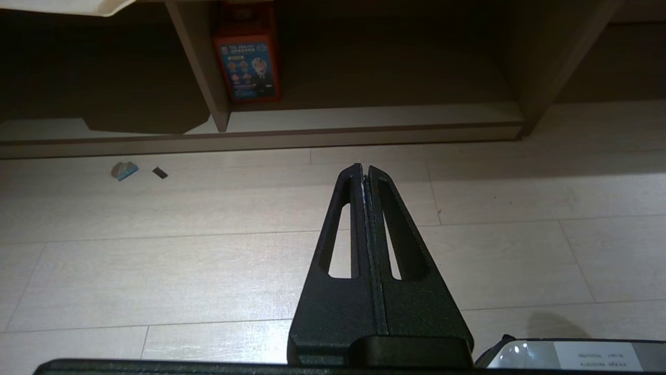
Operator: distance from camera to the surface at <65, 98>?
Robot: 925 mm
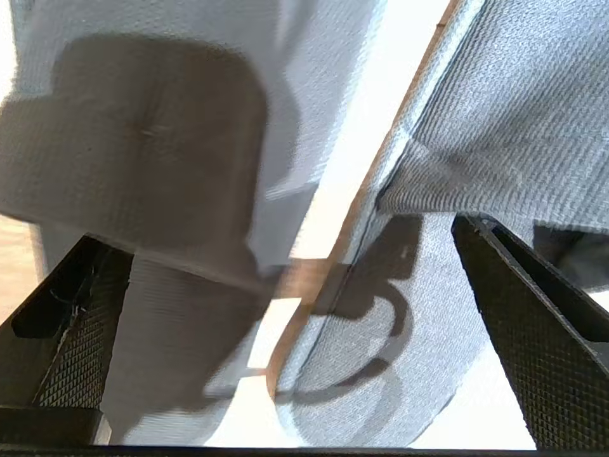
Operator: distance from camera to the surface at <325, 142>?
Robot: 134 mm
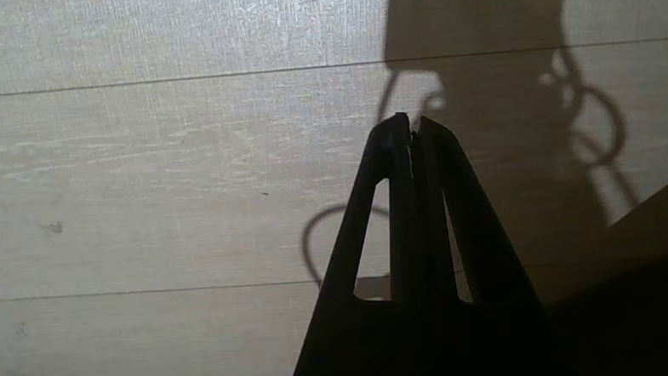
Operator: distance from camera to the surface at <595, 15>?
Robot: 396 mm
